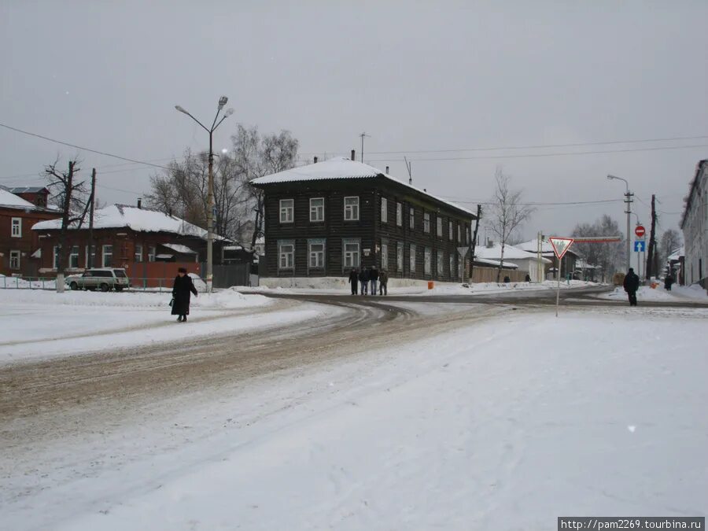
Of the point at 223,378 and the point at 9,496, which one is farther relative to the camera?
the point at 223,378

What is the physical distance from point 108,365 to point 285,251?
37388mm

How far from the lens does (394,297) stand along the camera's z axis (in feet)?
100.0

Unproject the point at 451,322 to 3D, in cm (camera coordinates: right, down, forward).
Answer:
(268, 158, 1606)

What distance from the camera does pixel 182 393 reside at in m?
7.07

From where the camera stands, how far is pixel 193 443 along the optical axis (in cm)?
507

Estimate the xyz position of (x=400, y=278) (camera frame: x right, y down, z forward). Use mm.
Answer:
(3690, 1072, 46719)

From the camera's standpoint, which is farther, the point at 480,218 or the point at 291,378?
the point at 480,218

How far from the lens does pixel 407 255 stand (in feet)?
162

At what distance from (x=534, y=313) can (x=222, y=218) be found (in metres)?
42.1

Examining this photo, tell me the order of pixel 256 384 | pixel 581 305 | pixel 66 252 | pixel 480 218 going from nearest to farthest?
pixel 256 384
pixel 581 305
pixel 66 252
pixel 480 218

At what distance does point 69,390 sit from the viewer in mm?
7230

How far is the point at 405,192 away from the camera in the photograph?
161 ft

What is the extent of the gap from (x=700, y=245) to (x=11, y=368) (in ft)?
158

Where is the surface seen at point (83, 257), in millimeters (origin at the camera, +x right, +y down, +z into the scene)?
(-24873, -724, 53625)

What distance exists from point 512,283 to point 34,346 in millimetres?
56031

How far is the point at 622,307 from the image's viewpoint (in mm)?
22375

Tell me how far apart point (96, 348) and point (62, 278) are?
21.5m

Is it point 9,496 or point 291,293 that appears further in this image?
point 291,293

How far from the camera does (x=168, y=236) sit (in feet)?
182

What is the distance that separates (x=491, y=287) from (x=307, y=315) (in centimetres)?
3247

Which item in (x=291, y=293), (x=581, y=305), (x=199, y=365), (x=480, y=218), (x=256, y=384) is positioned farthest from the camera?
(x=480, y=218)

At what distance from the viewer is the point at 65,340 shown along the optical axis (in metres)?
12.6
